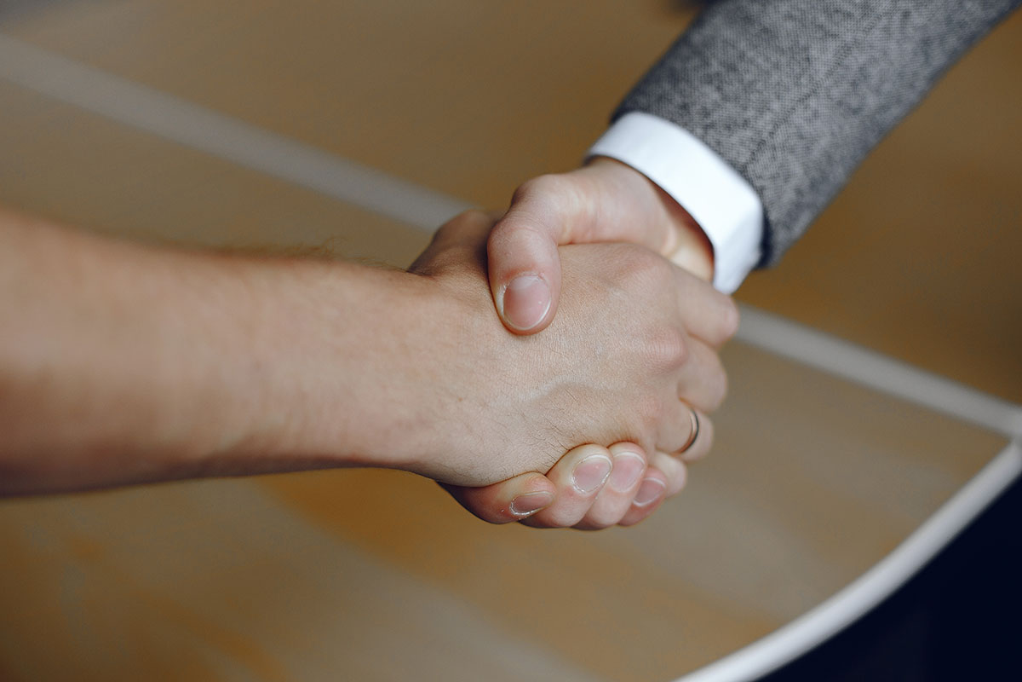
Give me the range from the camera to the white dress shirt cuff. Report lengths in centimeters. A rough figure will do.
52
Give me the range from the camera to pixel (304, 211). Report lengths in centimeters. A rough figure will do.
61
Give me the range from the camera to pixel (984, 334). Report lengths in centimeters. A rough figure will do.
51
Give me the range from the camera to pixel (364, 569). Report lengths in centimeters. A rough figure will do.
44
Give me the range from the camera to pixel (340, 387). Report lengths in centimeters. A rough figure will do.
37
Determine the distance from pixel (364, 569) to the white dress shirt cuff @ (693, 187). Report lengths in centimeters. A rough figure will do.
20
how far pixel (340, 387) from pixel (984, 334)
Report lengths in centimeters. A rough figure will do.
27
